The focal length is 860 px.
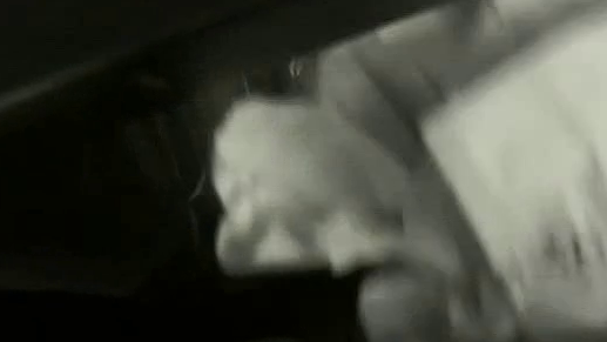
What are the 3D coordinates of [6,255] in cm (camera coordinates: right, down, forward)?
(-9.9, 2.9, 29.4)

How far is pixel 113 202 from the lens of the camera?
35.5 cm

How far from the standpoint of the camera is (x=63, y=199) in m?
0.324

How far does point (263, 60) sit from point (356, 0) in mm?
15

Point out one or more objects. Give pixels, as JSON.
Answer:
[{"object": "crumpled white paper", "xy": [580, 104]}]

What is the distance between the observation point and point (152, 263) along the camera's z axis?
0.374m

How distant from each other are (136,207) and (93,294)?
0.041m

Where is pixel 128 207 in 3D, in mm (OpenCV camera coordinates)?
(-73, 15, 363)

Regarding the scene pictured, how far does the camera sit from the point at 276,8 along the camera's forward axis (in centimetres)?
9.1

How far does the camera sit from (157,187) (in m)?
0.388

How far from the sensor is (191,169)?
1.366ft

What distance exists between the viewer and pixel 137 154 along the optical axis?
38.0 cm

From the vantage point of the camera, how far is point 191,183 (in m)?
0.414
